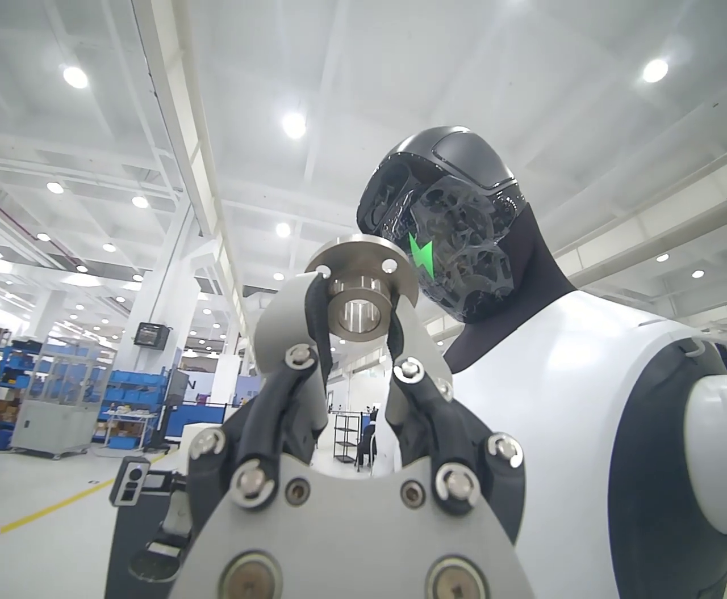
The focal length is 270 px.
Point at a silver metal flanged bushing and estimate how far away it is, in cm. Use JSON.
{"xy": [367, 269], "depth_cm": 12.1}
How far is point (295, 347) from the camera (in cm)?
8.8
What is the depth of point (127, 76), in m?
3.09
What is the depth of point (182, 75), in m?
3.22
